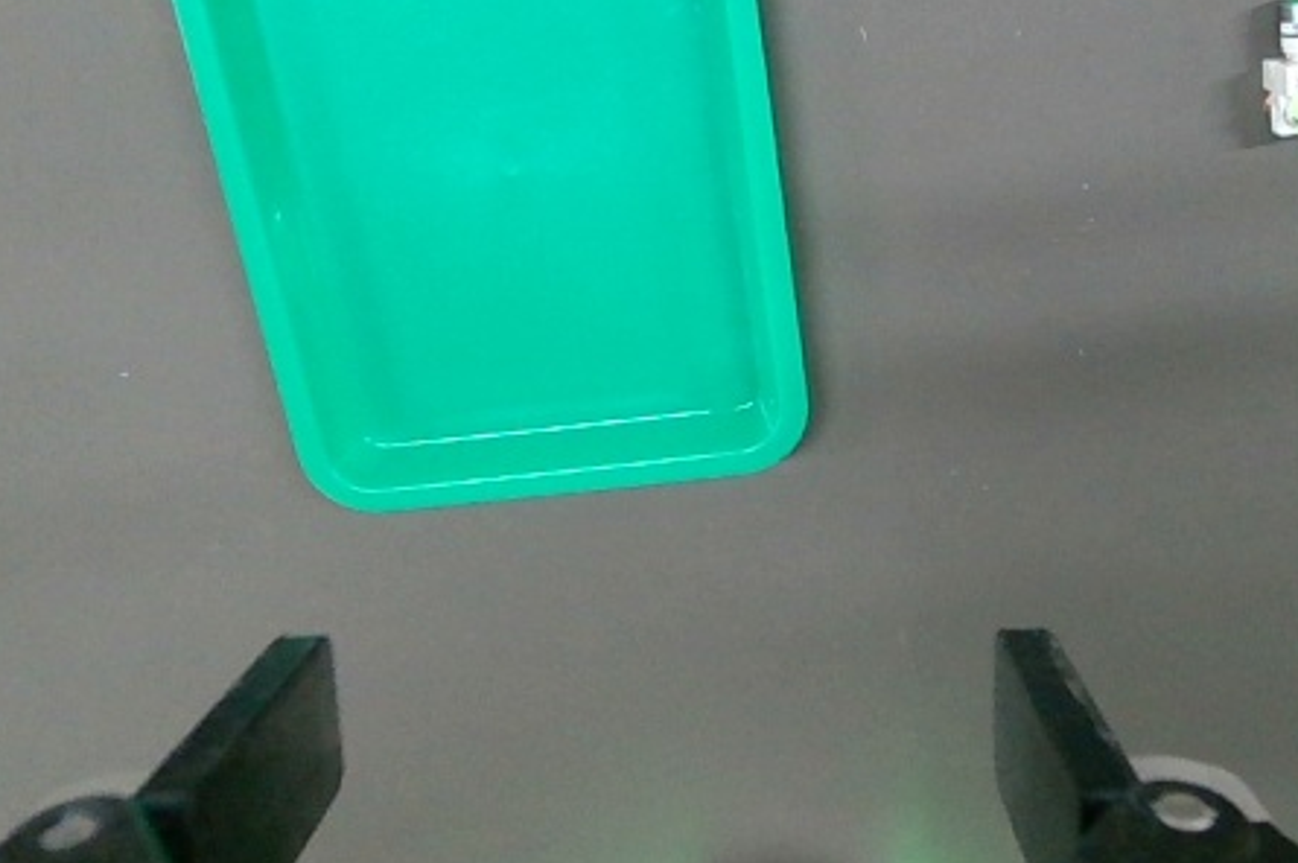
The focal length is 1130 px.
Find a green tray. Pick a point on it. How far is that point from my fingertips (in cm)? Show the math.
Where the fingertips would meet: at (669, 707), depth ≈ 16.4 cm
Green tray: at (471, 18), depth ≈ 53.8 cm
Ahead = object depth − fingertip depth = 53.8 − 16.4 = 37.4 cm
Right of the fingertips ≈ -11.8 cm
Down from the fingertips ≈ -18.7 cm
Distance = √(ahead² + right² + down²) = √(37.4² + (-11.8)² + (-18.7)²) = 43.4 cm
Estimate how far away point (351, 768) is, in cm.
67.5
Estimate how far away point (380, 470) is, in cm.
59.7
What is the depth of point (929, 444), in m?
0.598
